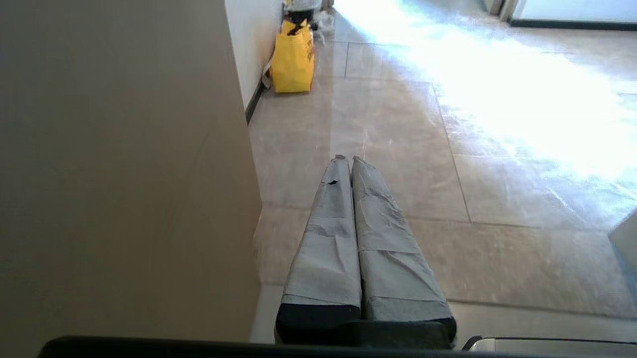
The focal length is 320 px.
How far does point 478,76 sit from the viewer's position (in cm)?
155.5

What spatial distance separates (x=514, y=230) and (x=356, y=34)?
1.460 m

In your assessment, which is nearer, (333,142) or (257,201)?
(257,201)

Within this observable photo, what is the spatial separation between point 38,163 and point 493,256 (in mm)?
938

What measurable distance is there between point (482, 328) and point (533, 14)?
2.053 metres

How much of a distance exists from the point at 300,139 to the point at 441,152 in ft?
1.681

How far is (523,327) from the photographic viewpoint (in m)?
0.727

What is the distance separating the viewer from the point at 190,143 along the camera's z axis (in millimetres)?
391

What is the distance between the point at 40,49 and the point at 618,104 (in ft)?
6.271

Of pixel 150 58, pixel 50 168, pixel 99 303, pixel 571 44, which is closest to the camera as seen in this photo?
pixel 50 168

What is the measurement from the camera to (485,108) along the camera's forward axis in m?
1.353

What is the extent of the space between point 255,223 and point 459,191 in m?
0.641

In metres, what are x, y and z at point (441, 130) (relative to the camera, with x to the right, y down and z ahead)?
(0.473, -0.210, 1.244)

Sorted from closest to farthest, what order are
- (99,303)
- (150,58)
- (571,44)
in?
(99,303) → (150,58) → (571,44)

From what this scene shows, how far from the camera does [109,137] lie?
0.250 metres

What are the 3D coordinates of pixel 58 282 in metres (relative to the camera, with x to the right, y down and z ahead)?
(-0.171, 0.064, 0.212)

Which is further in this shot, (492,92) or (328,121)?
(492,92)

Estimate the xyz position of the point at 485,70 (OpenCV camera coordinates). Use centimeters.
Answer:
(83.0, -56.9, 159.6)

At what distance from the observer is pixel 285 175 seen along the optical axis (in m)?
1.062

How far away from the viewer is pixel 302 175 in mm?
1063

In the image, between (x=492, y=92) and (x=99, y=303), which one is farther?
(x=492, y=92)

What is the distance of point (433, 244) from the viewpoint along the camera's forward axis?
0.880 meters

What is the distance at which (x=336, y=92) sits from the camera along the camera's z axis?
1.432 meters
